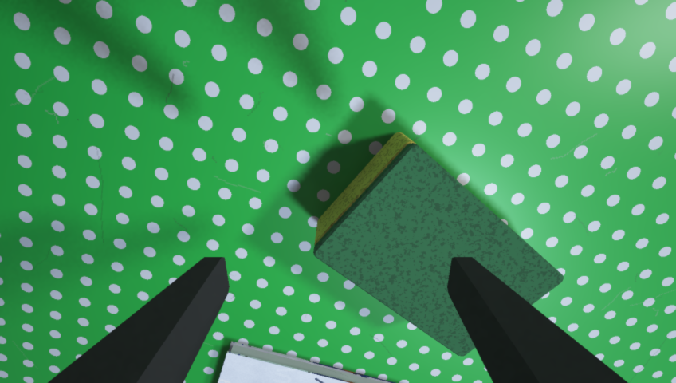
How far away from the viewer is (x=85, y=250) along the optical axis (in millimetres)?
180

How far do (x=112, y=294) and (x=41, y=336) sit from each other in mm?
69

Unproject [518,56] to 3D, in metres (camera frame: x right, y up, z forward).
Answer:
(0.089, 0.066, 0.143)

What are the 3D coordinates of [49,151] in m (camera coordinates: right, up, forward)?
(-0.156, 0.022, 0.158)

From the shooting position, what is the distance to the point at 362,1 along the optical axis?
0.14 meters

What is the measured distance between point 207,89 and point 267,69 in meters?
0.03

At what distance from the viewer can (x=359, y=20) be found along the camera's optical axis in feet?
0.45

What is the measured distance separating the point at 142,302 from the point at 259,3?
195 mm

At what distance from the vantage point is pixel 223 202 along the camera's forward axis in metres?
0.17

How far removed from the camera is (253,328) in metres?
0.20

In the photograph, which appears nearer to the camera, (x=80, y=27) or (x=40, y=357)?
(x=80, y=27)

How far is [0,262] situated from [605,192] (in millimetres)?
368

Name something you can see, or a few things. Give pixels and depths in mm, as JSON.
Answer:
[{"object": "sponge", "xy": [418, 238], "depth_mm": 139}]

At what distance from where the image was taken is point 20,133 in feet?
0.51

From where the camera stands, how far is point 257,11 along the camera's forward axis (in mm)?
136

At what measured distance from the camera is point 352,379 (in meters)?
0.21

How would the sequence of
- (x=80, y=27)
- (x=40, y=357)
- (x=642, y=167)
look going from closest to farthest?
(x=80, y=27)
(x=642, y=167)
(x=40, y=357)

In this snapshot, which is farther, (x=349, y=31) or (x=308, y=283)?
(x=308, y=283)
